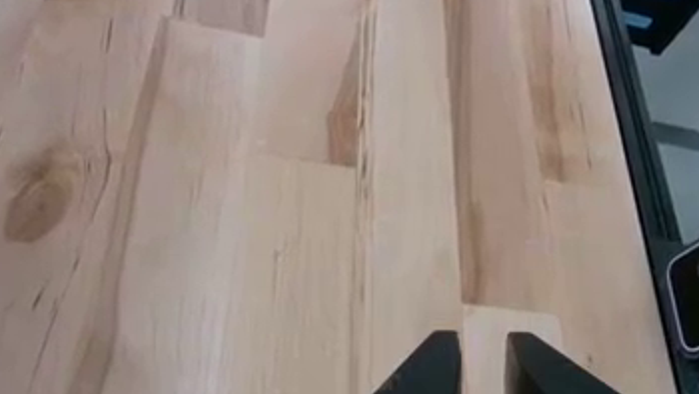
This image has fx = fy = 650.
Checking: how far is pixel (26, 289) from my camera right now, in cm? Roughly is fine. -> Approximately 22 cm.
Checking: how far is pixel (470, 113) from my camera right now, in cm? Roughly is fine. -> Approximately 31 cm.
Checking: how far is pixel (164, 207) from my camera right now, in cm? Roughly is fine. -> Approximately 25 cm.
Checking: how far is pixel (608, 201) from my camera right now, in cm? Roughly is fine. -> Approximately 30 cm.
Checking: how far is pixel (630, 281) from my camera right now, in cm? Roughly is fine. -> Approximately 28 cm.
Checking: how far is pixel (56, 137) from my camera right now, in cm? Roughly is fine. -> Approximately 26 cm.
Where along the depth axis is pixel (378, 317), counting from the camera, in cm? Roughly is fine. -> Approximately 24 cm.
